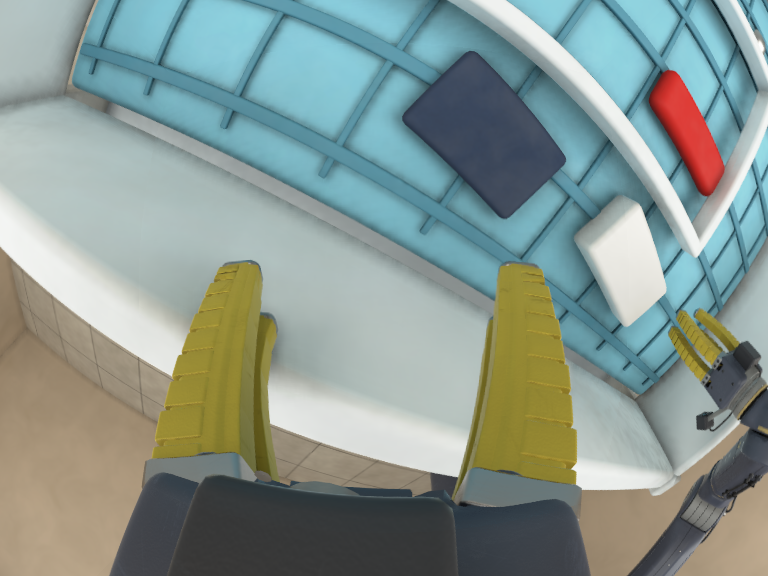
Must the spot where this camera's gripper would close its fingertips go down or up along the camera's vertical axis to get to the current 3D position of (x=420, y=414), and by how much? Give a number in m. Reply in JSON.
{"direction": "down", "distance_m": 0.073}

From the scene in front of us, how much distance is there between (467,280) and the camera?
361 mm

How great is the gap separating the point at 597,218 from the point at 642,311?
0.162 meters

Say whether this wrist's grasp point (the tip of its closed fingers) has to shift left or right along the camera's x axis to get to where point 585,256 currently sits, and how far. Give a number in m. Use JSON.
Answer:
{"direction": "right", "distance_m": 0.244}

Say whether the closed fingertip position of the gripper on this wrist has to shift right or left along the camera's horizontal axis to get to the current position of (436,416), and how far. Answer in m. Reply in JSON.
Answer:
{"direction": "right", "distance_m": 0.037}

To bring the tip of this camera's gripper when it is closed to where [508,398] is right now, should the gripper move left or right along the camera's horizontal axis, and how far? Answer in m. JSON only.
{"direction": "right", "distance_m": 0.034}

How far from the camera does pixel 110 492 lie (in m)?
1.272

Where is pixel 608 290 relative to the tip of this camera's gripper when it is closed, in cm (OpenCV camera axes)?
(28.1, -0.3, 17.1)

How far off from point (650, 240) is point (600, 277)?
0.083m

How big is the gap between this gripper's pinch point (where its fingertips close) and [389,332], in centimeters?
9.4

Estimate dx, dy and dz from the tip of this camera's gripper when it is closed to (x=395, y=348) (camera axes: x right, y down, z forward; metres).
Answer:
(0.011, 0.038, 0.078)

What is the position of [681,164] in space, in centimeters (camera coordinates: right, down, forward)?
(39.5, -16.4, 25.5)

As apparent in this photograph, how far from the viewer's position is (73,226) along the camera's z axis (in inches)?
4.89

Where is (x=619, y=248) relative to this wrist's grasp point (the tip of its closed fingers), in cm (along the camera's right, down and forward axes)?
(27.1, -5.1, 13.6)

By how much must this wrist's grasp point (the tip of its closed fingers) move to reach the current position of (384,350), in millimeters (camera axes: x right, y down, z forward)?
(3, 38, 69)

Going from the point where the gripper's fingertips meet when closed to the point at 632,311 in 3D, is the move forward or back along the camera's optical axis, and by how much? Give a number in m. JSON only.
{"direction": "forward", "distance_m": 0.183}

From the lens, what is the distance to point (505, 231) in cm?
32.6

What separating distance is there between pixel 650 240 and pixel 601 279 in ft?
0.273

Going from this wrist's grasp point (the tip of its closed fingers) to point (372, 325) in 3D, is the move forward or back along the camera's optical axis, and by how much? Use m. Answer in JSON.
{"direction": "forward", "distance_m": 0.084}

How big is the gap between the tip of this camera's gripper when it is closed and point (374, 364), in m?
0.068
